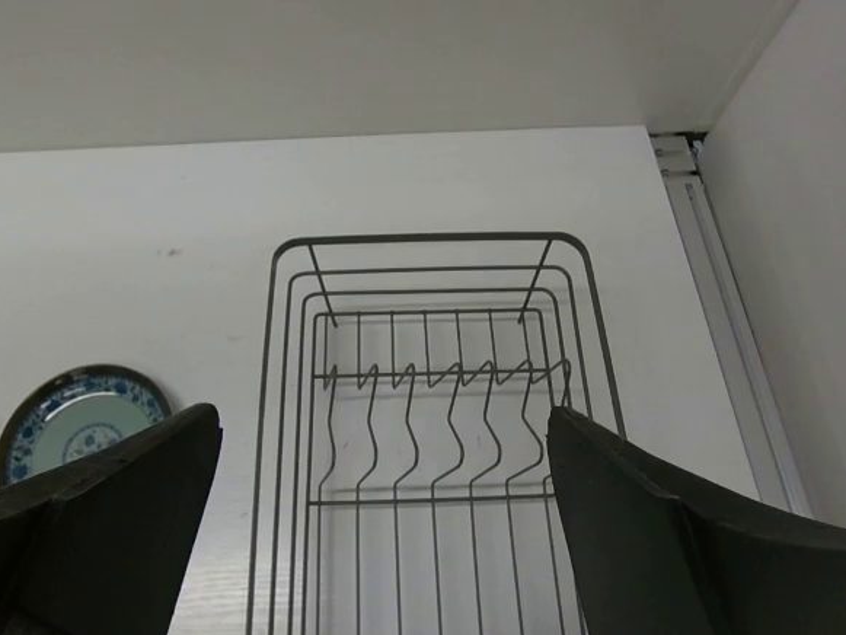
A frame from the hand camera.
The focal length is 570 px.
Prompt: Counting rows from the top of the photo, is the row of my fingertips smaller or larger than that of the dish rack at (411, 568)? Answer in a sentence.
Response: The row number is smaller for the fingertips.

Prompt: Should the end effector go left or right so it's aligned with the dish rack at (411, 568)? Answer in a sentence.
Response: I'm going with right.

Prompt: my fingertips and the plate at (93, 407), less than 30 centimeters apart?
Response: No.

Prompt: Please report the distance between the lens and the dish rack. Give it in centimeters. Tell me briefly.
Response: About 45.4 centimeters from the camera.

